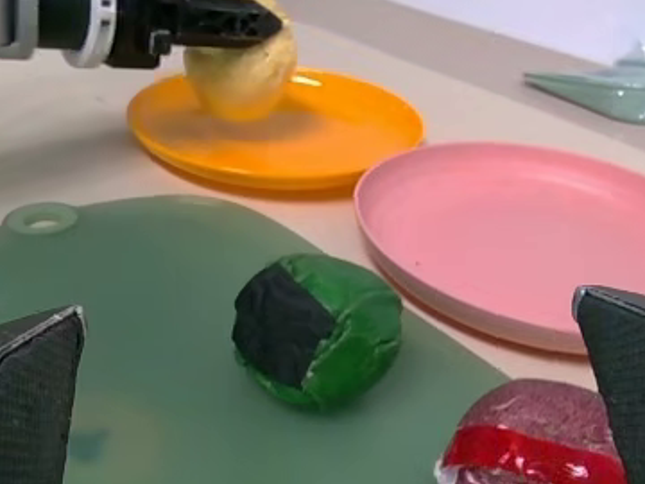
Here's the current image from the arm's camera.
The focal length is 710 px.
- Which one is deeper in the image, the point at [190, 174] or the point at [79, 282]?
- the point at [190, 174]
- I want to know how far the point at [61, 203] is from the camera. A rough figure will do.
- about 15 inches
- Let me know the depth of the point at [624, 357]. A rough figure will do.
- about 4 inches
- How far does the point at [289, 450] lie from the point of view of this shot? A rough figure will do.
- about 10 inches
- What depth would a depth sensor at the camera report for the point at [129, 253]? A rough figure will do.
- about 14 inches
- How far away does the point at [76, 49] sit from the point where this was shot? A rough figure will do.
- about 15 inches
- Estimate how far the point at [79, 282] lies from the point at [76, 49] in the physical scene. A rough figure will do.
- about 5 inches
